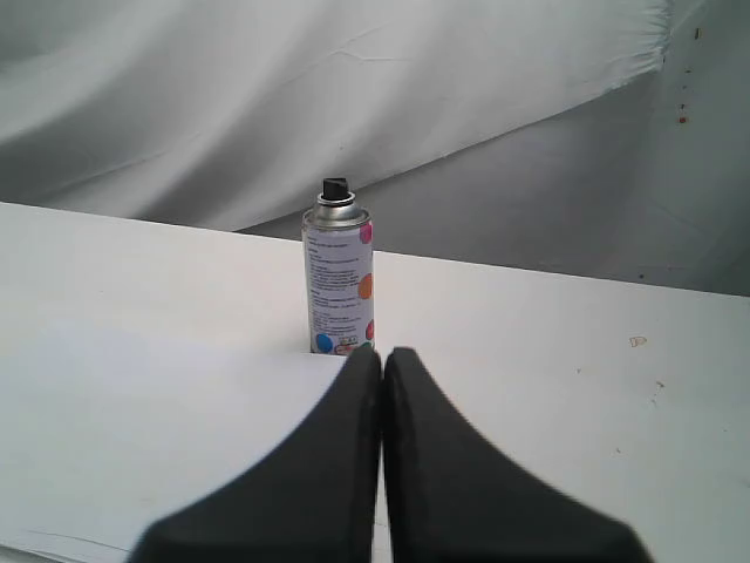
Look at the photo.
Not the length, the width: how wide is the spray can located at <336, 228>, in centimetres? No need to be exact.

Side to side, the width of the spray can located at <336, 228> is about 6 centimetres.

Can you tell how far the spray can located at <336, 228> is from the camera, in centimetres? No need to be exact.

The distance from the camera to the spray can located at <336, 228> is 46 centimetres.

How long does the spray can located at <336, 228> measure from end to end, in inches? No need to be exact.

The estimated length of the spray can located at <336, 228> is 6 inches.

